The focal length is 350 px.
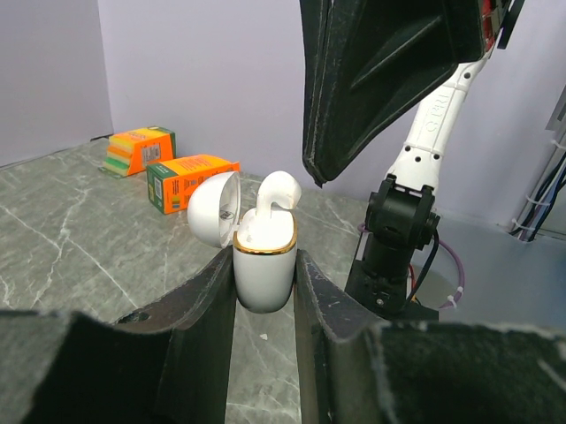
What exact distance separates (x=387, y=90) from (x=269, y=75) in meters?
0.644

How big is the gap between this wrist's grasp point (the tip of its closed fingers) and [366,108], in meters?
0.074

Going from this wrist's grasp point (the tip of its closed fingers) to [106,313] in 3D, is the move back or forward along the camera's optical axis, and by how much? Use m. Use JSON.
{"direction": "forward", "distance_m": 0.255}

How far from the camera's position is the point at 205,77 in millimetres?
788

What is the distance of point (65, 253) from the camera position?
0.490m

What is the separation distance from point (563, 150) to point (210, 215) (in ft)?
2.335

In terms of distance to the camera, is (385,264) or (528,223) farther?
(528,223)

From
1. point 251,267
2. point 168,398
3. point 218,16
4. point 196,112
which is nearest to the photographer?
point 168,398

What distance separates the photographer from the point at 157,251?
20.35 inches

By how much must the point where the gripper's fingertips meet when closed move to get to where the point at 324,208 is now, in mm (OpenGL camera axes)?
(91, 28, -547)

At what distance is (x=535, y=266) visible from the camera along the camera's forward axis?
59.1 centimetres

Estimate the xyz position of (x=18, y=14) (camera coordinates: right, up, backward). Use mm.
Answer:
(-509, 386, -663)

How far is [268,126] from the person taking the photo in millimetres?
789

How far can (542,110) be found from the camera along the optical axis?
1.999 feet

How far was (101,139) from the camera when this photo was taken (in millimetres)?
896

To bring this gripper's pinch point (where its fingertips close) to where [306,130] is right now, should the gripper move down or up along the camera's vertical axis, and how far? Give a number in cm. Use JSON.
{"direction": "up", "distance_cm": 5.1}

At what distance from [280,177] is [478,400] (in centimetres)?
10.7

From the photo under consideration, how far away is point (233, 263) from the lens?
4.93 inches

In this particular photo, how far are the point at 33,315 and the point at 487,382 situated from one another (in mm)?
44

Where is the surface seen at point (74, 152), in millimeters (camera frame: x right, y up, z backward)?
(-484, 145, -801)

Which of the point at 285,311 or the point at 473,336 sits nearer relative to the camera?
the point at 473,336

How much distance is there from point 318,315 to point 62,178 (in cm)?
75.6

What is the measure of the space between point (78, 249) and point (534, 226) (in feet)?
2.603

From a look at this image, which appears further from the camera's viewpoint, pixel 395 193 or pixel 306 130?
pixel 395 193

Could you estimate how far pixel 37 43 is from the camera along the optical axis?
0.709 meters

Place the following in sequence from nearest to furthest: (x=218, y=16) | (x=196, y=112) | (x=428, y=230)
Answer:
(x=428, y=230)
(x=218, y=16)
(x=196, y=112)

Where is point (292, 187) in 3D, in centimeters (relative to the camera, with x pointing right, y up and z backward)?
(0.4, 1.0, -13.3)
